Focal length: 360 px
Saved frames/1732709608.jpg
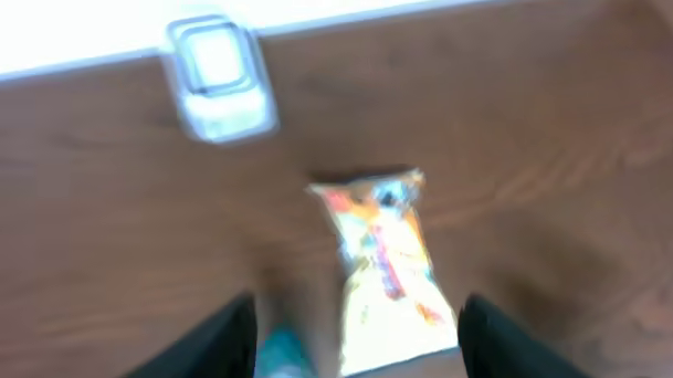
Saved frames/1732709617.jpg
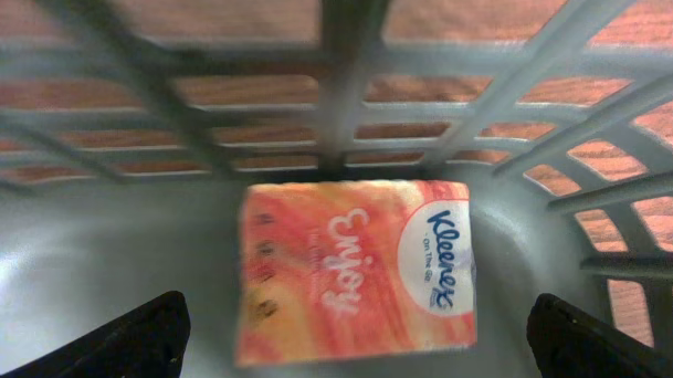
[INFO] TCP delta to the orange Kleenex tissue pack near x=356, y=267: 0.1 centimetres to the right / 0.0 centimetres up / 1.8 centimetres forward
